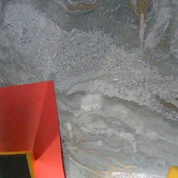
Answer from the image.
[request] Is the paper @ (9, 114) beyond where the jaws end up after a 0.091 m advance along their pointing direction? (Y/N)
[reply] Y
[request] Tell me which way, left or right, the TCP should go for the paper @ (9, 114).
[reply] left
